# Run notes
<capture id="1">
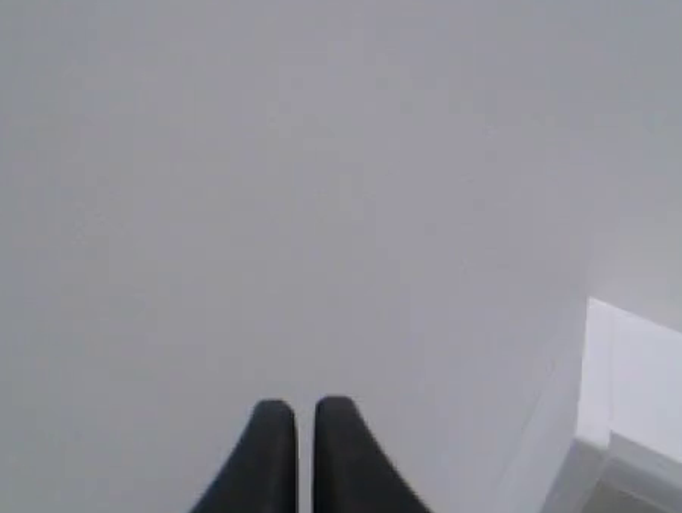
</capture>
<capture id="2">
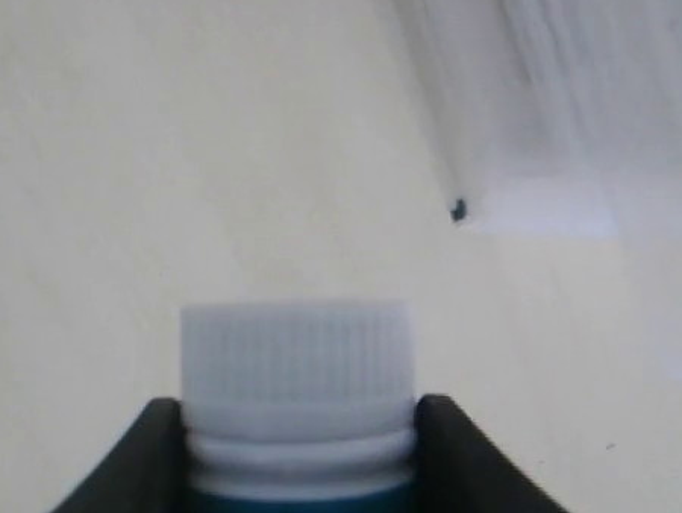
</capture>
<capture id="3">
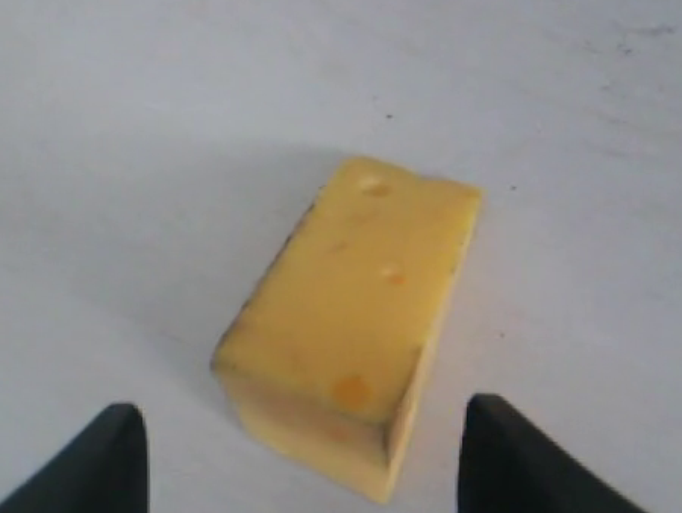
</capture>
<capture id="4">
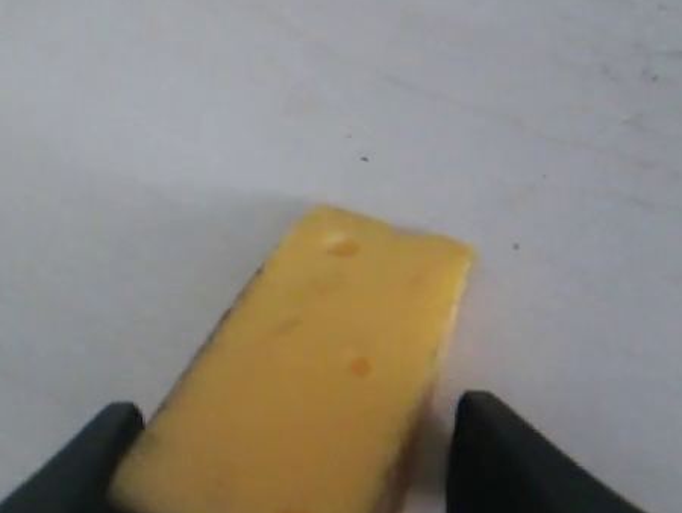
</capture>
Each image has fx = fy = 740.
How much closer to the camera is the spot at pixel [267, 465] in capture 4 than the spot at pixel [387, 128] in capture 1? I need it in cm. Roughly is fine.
55 centimetres.
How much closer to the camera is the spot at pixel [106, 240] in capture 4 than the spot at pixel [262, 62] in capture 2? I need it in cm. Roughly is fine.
11 centimetres.
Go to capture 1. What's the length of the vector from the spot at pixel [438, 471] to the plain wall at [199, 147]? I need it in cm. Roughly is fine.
About 39 centimetres.
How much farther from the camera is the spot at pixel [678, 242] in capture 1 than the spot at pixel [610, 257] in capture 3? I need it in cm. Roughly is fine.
46 centimetres.
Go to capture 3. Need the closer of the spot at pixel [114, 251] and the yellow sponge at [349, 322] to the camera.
The yellow sponge at [349, 322].
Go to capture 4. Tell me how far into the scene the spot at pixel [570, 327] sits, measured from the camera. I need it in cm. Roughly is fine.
About 13 centimetres.
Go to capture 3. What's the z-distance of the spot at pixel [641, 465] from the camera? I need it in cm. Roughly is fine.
About 15 centimetres.
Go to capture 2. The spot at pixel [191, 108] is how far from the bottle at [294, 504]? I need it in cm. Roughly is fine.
About 19 centimetres.
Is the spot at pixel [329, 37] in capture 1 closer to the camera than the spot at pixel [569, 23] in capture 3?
No.
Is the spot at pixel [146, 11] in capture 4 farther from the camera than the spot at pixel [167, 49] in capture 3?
No.
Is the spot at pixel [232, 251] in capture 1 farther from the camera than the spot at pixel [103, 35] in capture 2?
Yes.
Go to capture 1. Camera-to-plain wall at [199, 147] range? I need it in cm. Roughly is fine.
About 69 centimetres.
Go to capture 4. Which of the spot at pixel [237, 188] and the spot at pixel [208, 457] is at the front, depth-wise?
The spot at pixel [208, 457].
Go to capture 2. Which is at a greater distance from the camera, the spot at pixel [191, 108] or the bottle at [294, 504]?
The spot at pixel [191, 108].
